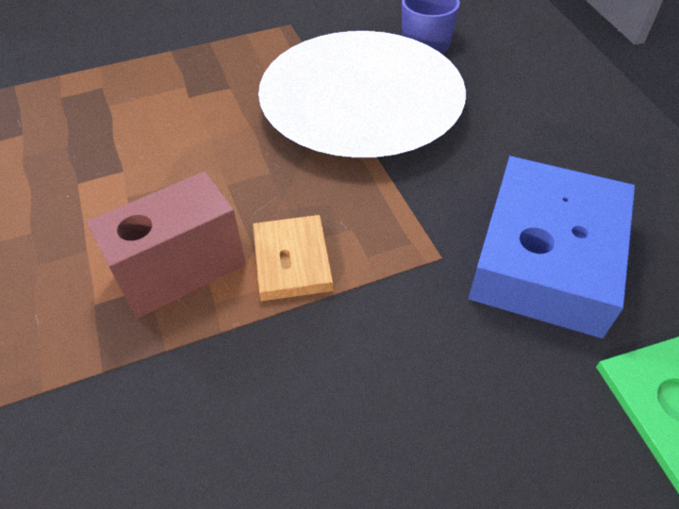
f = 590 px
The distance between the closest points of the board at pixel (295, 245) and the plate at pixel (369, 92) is 5.8 cm.
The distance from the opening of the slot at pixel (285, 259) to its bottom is 0.6 cm.
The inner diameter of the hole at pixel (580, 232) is 1.2 cm.
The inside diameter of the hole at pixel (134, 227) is 2.3 cm.
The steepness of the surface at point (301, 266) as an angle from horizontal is 0 degrees.
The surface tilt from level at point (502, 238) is 0 degrees.
